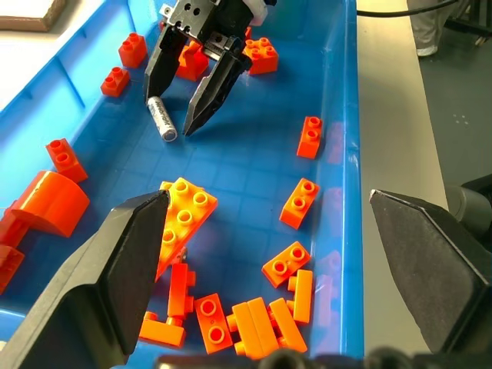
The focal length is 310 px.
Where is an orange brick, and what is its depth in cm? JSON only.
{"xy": [296, 207], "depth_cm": 20.4}
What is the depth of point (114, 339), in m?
0.068
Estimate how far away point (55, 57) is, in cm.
21.7
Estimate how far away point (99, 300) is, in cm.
6.0
